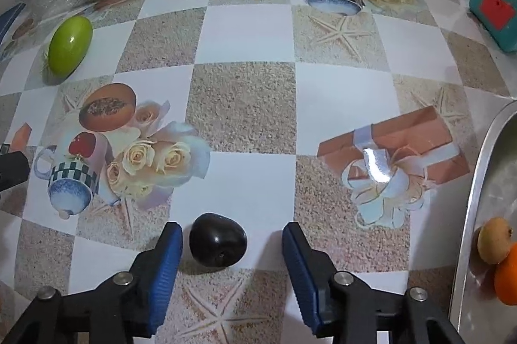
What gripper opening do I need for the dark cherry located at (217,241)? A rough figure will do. Around 3 cm
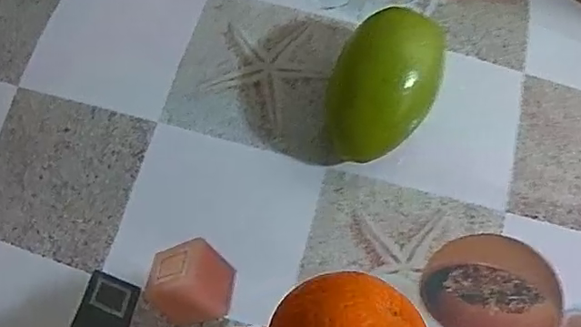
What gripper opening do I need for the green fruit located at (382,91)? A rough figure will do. Around 3 cm
